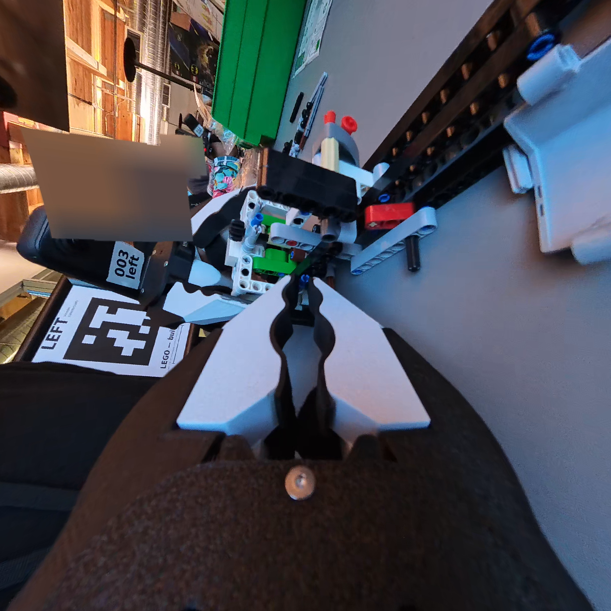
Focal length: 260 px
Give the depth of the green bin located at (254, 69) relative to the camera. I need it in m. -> 0.373 m.
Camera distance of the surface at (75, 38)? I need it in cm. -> 403.4 cm.
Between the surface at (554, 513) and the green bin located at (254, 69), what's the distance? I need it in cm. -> 51.9 cm.
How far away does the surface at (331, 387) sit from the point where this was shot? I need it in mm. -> 73 mm.
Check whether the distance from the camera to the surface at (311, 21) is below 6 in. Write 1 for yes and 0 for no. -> 0
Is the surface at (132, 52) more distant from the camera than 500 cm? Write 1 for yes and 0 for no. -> 0
